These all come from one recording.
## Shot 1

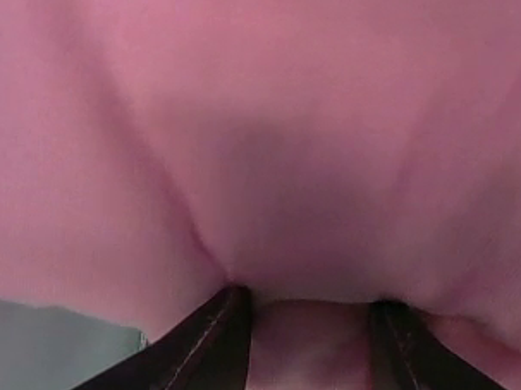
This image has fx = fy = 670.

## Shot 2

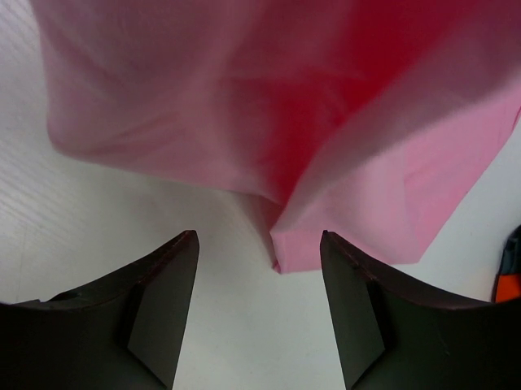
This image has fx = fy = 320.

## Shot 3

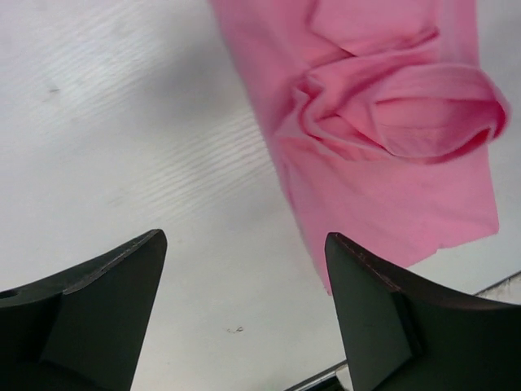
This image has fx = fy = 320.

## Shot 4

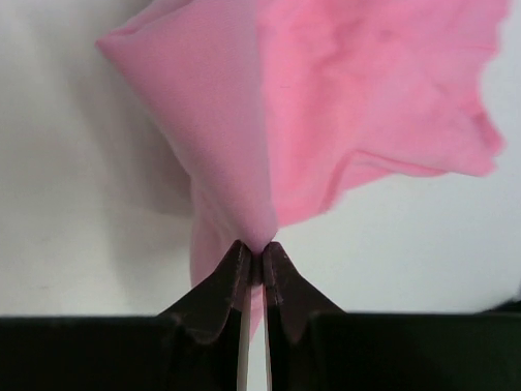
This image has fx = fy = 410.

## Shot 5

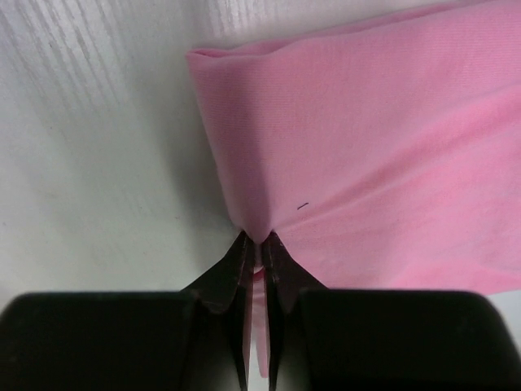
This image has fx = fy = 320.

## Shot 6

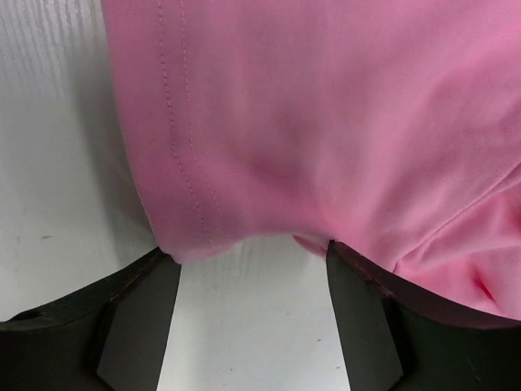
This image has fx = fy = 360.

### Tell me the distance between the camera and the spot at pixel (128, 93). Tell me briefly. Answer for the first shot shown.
Roughly 0.142 m from the viewpoint.

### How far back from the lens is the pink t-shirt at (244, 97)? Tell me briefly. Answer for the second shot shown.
Estimated at 0.214 m.

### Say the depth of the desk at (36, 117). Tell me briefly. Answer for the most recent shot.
Looks like 0.106 m.

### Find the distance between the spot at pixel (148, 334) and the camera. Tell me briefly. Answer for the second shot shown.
Depth: 0.087 m.

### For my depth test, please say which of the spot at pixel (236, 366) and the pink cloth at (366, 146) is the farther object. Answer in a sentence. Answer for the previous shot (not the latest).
The pink cloth at (366, 146) is further away.

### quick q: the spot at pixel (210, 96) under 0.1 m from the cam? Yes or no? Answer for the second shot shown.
No.

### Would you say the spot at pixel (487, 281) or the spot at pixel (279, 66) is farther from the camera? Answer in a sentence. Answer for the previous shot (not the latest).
It would be the spot at pixel (487, 281).

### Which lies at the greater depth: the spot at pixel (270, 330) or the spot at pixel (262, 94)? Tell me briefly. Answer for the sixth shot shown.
The spot at pixel (270, 330).

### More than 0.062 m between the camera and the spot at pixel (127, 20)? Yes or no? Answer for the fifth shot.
Yes.

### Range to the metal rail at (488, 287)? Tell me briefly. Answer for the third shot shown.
Approximately 0.398 m.

